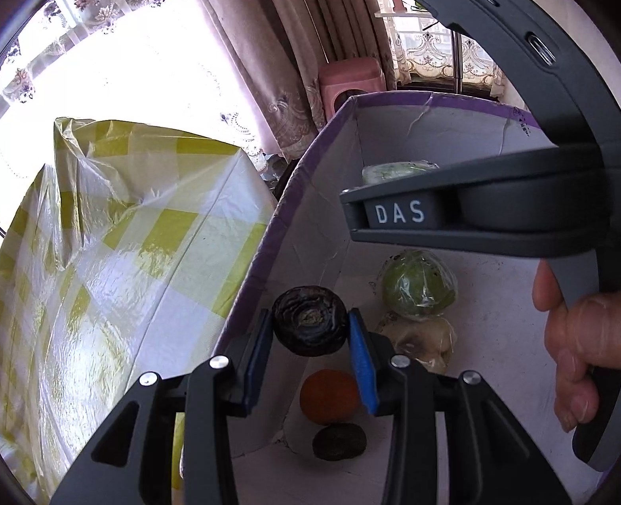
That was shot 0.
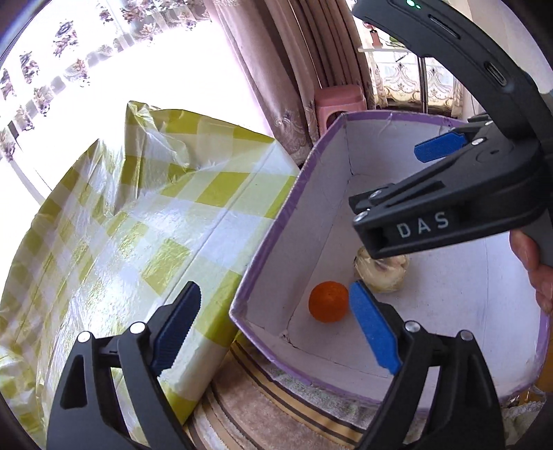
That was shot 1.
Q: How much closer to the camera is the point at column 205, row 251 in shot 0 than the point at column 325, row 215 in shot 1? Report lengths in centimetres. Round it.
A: 13 cm.
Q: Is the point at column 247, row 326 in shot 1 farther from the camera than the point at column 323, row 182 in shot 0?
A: Nope.
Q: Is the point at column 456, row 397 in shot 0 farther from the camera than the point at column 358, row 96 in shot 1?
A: Nope.
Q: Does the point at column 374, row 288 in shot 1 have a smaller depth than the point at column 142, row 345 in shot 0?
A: Nope.
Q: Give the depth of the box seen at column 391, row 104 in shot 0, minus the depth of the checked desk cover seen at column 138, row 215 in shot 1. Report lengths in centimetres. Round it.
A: -12 cm.
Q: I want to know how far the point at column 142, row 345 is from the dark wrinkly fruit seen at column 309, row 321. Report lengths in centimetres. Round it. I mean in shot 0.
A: 11 cm.
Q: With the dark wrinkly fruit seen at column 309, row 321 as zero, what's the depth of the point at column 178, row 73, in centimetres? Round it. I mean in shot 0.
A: 46 cm.
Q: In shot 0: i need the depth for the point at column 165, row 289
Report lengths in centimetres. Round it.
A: 14 cm.
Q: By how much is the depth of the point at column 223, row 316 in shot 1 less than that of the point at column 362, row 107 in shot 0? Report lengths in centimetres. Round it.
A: 4 cm.
